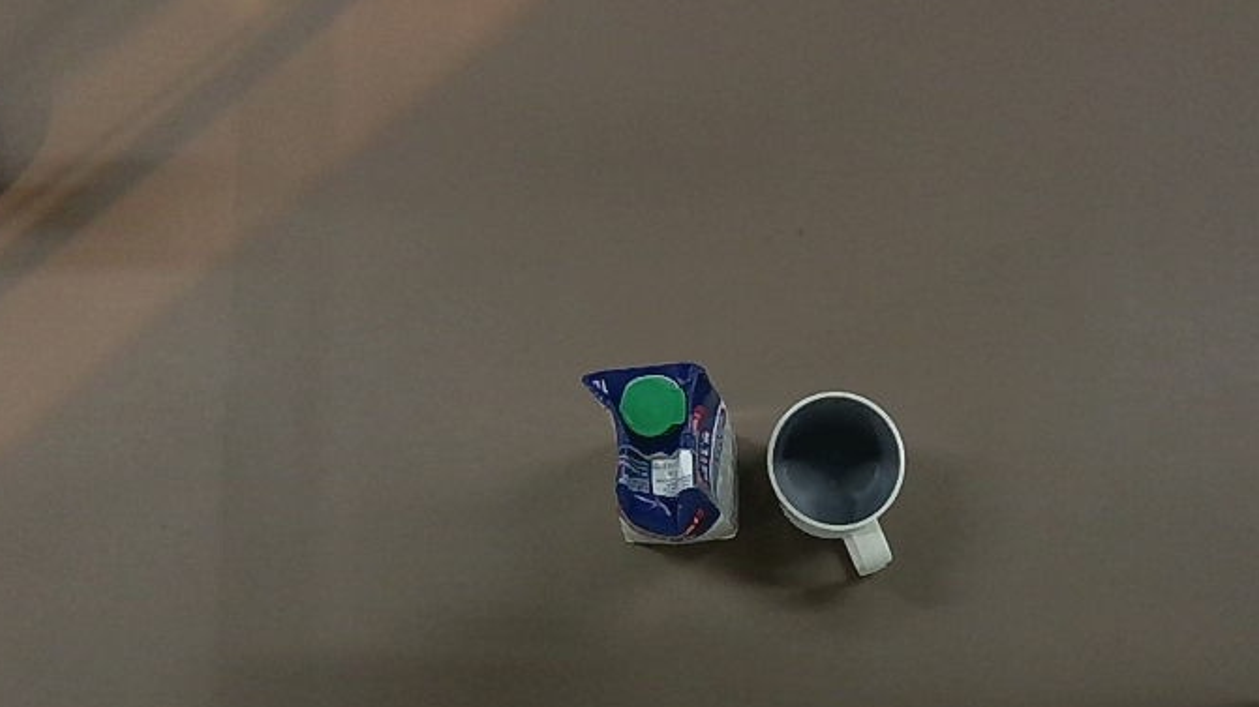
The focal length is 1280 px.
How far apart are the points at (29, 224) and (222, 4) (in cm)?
20.1
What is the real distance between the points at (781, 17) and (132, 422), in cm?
51.9
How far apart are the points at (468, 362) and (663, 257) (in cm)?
15.1
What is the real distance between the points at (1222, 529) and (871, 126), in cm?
36.2
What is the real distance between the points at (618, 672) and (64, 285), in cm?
46.3
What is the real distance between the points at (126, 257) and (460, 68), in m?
0.26
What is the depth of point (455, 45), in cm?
89.0
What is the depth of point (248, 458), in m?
0.85
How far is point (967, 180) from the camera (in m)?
0.88
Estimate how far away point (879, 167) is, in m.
0.88
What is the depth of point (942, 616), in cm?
84.8
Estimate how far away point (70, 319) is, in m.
0.88
